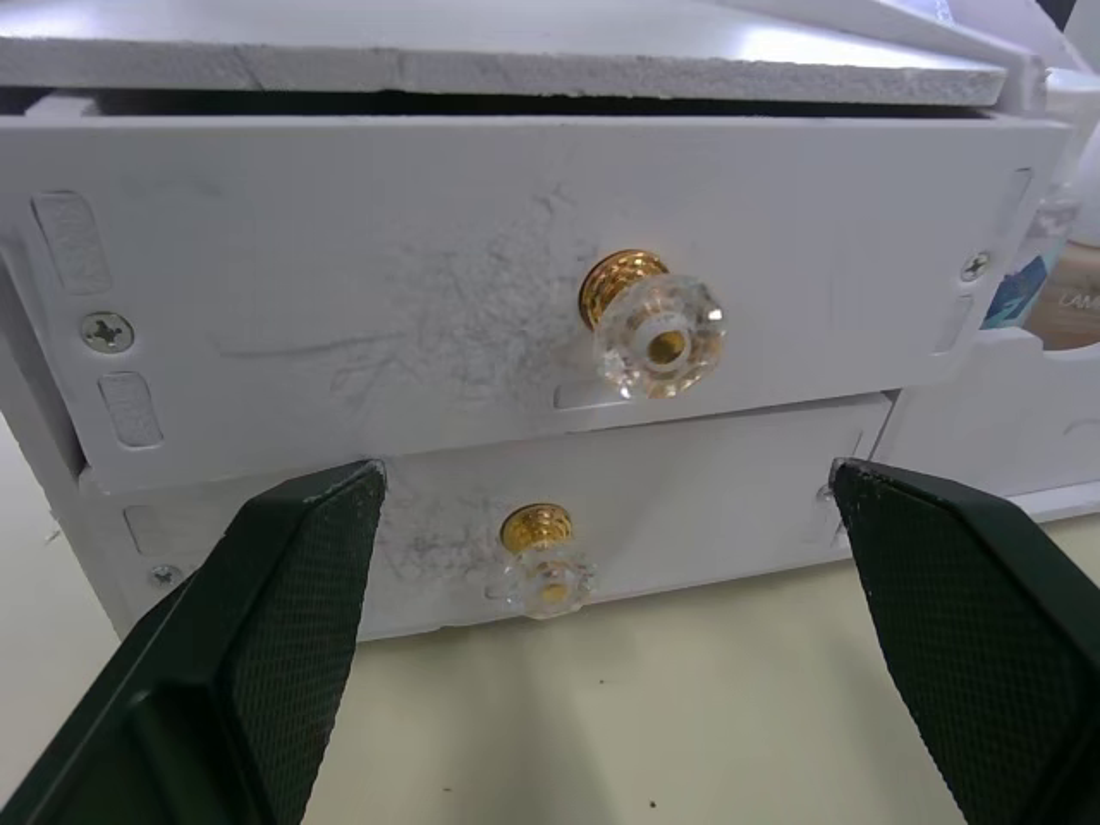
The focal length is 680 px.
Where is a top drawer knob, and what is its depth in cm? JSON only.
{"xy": [655, 318], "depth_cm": 8.6}
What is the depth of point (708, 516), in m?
0.139
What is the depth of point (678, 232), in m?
0.097
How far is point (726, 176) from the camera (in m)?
0.094
